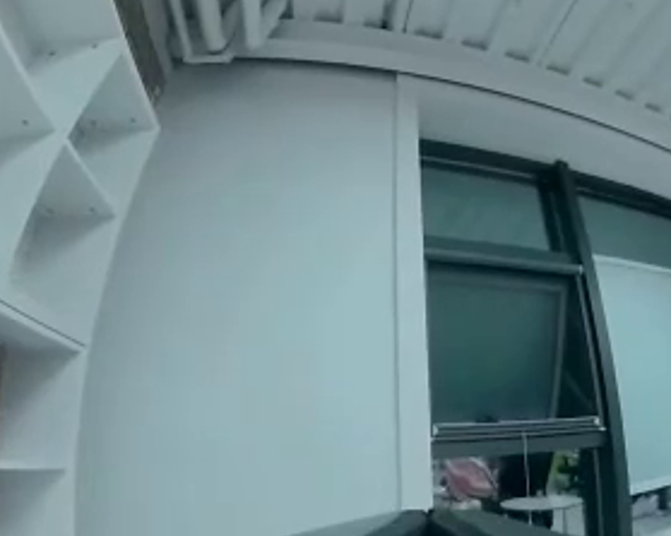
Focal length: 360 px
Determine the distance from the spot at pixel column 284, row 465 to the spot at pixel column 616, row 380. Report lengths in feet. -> 5
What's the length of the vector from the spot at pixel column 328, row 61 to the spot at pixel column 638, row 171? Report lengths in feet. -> 6
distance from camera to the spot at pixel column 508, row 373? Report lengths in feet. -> 5
